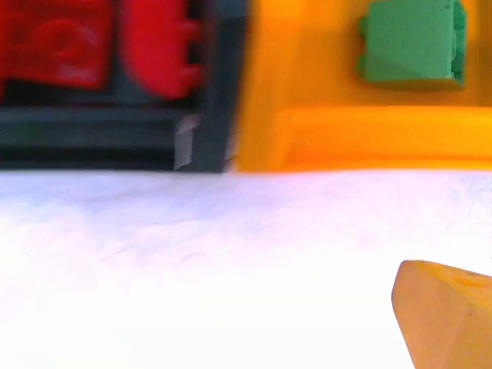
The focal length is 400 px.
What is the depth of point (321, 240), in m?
0.168
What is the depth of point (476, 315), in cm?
6.8
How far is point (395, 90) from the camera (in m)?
0.167
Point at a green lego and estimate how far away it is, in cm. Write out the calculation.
Pixel: (416, 34)
Edges: (366, 38), (466, 38)
Size in the image = 466 − 366 = 100 px
Actual size ≈ 3.6 cm
Depth = focal length × actual size / size in the image = 400 × 3.6 / 100 = 14.4 cm
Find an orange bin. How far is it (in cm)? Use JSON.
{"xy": [312, 116], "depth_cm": 12.1}
